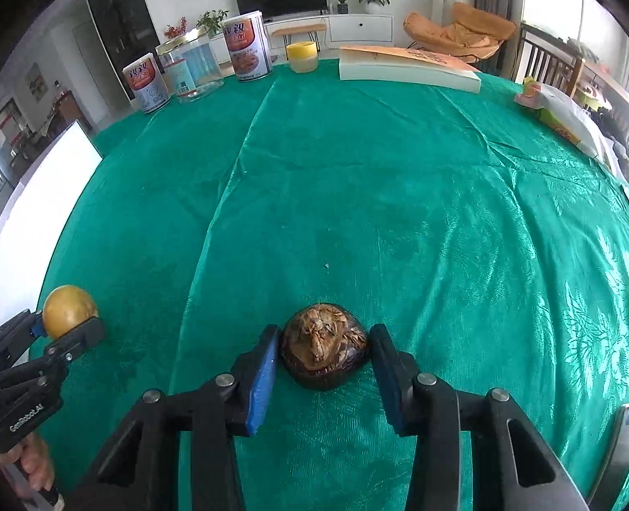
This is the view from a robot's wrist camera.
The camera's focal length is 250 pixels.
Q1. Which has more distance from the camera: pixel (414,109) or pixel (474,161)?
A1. Pixel (414,109) is the more distant one.

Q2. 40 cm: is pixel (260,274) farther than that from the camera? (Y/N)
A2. N

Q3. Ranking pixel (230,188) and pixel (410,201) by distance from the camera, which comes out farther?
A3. The farther one is pixel (230,188).

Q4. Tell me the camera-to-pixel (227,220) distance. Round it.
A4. Approximately 18 cm.

